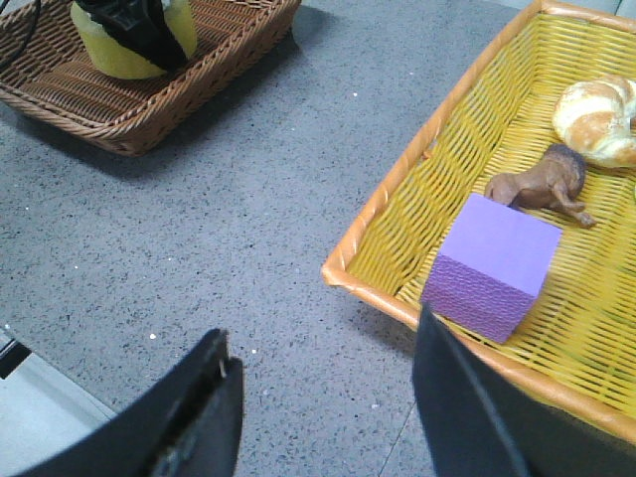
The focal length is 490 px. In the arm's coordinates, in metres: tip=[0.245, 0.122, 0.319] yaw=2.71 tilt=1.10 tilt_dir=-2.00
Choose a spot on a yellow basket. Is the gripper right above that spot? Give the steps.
Yellow basket: pixel (570, 353)
Going straight down, the gripper lands: below the image
Offset right in the image ≈ 0.155 m
Offset up in the image ≈ 0.099 m
Image right, in the arm's axes = (cos(yaw), sin(yaw)) = (cos(2.71), sin(2.71)) = (-0.908, 0.418)
Image up, in the arm's axes = (-sin(yaw), cos(yaw)) = (-0.418, -0.908)
Move = offset right × image right + offset up × image up = 0.155 × (-0.908, 0.418) + 0.099 × (-0.418, -0.908) = (-0.182, -0.025) m
Goal = tip + move = (0.245, 0.122) + (-0.182, -0.025) = (0.063, 0.097) m
Distance to move = √((-0.182)² + (-0.025)²) = 0.184 m
Lined up (within 0.02 m)? 0.184 ≥ 0.02, so no
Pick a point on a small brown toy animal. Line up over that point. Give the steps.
Small brown toy animal: pixel (553, 183)
Going straight down, the gripper lands: below the image
Offset right in the image ≈ 0.175 m
Offset up in the image ≈ 0.224 m
Image right, in the arm's axes = (cos(yaw), sin(yaw)) = (cos(2.71), sin(2.71)) = (-0.908, 0.418)
Image up, in the arm's axes = (-sin(yaw), cos(yaw)) = (-0.418, -0.908)
Move = offset right × image right + offset up × image up = 0.175 × (-0.908, 0.418) + 0.224 × (-0.418, -0.908) = (-0.253, -0.130) m
Goal = tip + move = (0.245, 0.122) + (-0.253, -0.130) = (-0.008, -0.008) m
Distance to move = √((-0.253)² + (-0.130)²) = 0.284 m
Lined up to begin with (within 0.02 m)? 0.284 ≥ 0.02, so no
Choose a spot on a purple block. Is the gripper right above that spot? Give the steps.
Purple block: pixel (491, 265)
Going straight down, the gripper lands: below the image
Offset right in the image ≈ 0.096 m
Offset up in the image ≈ 0.121 m
Image right, in the arm's axes = (cos(yaw), sin(yaw)) = (cos(2.71), sin(2.71)) = (-0.908, 0.418)
Image up, in the arm's axes = (-sin(yaw), cos(yaw)) = (-0.418, -0.908)
Move = offset right × image right + offset up × image up = 0.096 × (-0.908, 0.418) + 0.121 × (-0.418, -0.908) = (-0.138, -0.070) m
Goal = tip + move = (0.245, 0.122) + (-0.138, -0.070) = (0.107, 0.052) m
Distance to move = √((-0.138)² + (-0.070)²) = 0.155 m
Lined up (within 0.02 m)? 0.155 ≥ 0.02, so no
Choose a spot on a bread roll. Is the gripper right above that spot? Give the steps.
Bread roll: pixel (594, 111)
Going straight down, the gripper lands: below the image
Offset right in the image ≈ 0.224 m
Offset up in the image ≈ 0.287 m
Image right, in the arm's axes = (cos(yaw), sin(yaw)) = (cos(2.71), sin(2.71)) = (-0.908, 0.418)
Image up, in the arm's axes = (-sin(yaw), cos(yaw)) = (-0.418, -0.908)
Move = offset right × image right + offset up × image up = 0.224 × (-0.908, 0.418) + 0.287 × (-0.418, -0.908) = (-0.323, -0.167) m
Goal = tip + move = (0.245, 0.122) + (-0.323, -0.167) = (-0.078, -0.045) m
Distance to move = √((-0.323)² + (-0.167)²) = 0.364 m
Lined up (within 0.02 m)? 0.364 ≥ 0.02, so no
